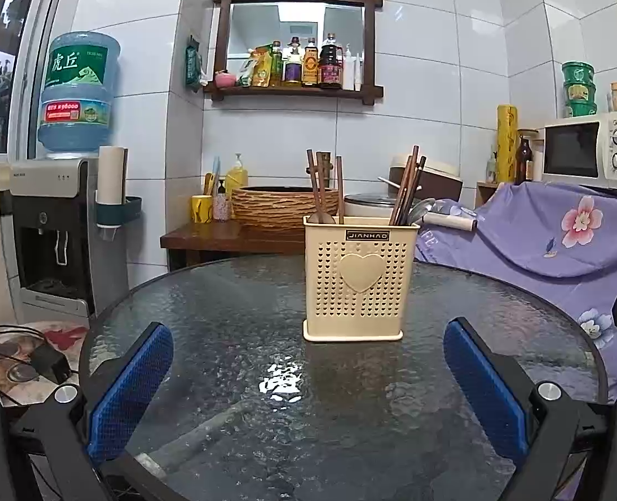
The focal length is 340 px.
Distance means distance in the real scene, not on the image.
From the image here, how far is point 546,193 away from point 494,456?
1081 millimetres

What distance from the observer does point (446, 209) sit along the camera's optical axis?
1.073 m

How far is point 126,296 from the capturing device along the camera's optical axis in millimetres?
540

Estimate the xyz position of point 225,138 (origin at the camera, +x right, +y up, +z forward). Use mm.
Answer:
(-367, 491, 1412)

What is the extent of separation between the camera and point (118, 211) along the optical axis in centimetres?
86.9

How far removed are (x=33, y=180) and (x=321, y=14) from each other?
1.366 meters

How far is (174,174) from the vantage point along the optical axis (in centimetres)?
112.8

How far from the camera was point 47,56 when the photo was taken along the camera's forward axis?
802 mm

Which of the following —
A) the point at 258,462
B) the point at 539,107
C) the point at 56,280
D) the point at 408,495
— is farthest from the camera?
the point at 539,107

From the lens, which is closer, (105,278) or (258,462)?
(258,462)

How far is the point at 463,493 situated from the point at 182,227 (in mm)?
1183

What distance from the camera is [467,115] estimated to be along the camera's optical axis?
140.3cm

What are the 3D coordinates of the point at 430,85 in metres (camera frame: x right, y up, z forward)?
(0.570, 0.758, 1.370)

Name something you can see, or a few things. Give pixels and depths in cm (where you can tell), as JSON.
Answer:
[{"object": "dispenser", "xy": [54, 234], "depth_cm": 81.7}, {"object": "wall shelf", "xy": [296, 44], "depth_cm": 125.2}, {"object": "woven basket", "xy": [273, 203], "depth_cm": 104.8}, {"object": "round glass table", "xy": [255, 404]}, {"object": "blue water bottle", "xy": [80, 90]}]

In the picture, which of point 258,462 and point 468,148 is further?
point 468,148

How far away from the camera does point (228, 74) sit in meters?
1.254

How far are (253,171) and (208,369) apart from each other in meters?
1.200

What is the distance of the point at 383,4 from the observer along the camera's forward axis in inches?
50.00
